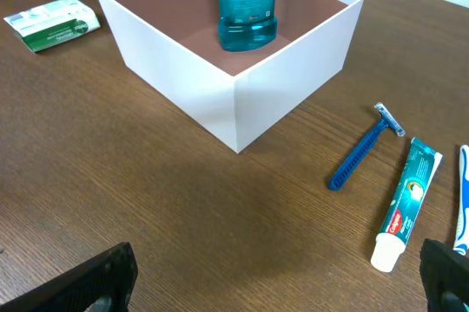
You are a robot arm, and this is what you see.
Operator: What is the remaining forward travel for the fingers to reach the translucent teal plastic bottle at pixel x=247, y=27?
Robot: 311 mm.
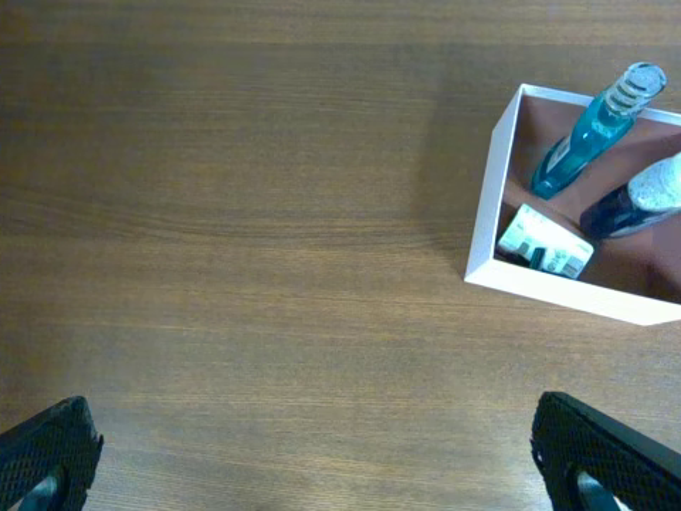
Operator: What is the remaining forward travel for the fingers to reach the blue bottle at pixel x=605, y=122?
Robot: 339 mm.
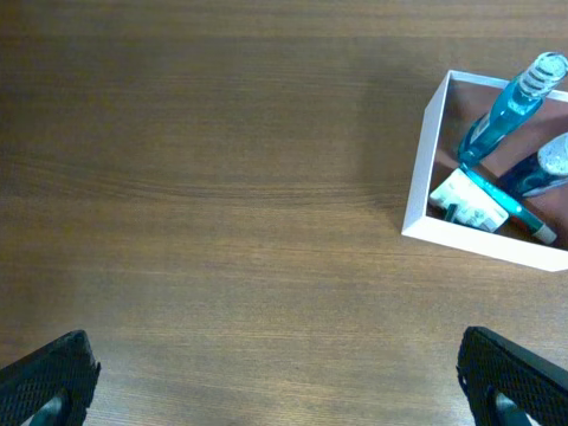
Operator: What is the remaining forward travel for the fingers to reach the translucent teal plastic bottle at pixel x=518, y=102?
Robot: 338 mm.
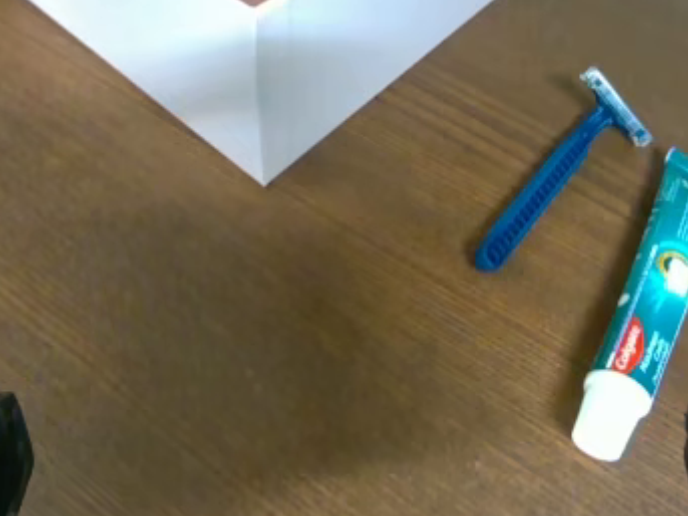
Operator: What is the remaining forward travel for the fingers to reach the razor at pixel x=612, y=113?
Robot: 221 mm.
